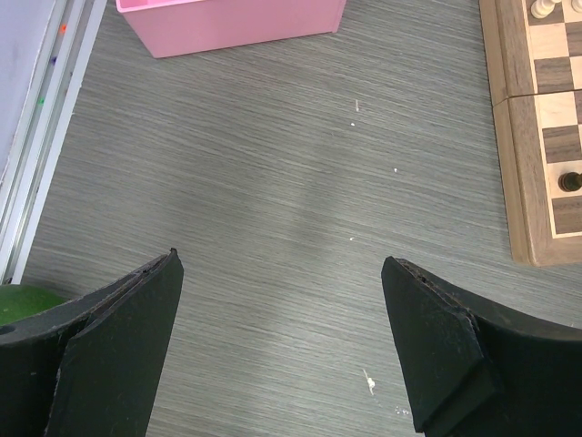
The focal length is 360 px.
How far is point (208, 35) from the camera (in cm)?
29.2
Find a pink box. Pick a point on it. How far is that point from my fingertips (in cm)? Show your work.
Where the fingertips would meet: pixel (283, 264), depth ≈ 14.9 cm
Pink box: pixel (173, 27), depth ≈ 27.4 cm
Forward = object depth - fingertip depth = 27.4 - 14.9 = 12.5 cm
Right of the fingertips ≈ -8.9 cm
Down from the fingertips ≈ -16.7 cm
Straight-line distance = √(forward² + right² + down²) = √(12.5² + (-8.9)² + (-16.7)²) = 22.7 cm
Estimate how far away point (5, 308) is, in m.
0.253
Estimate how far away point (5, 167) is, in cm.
33.2
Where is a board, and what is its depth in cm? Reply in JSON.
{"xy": [534, 55], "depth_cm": 29.8}
